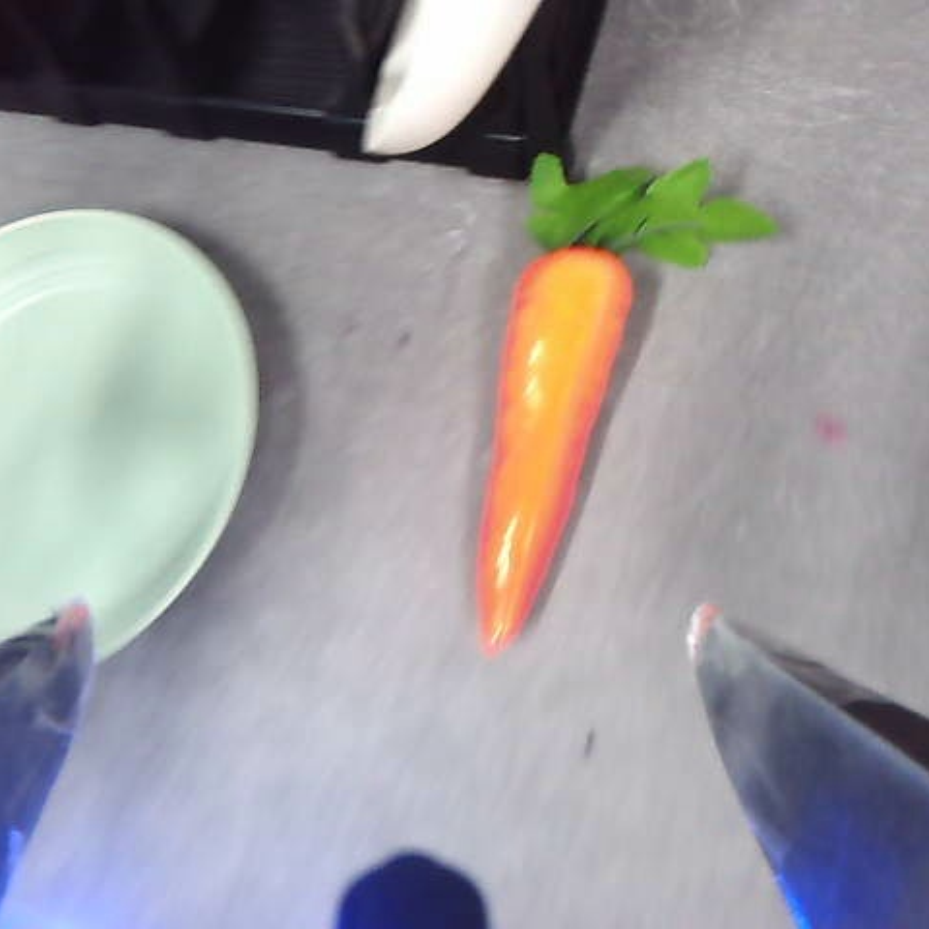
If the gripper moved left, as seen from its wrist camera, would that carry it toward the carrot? no
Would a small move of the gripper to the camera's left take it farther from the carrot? yes
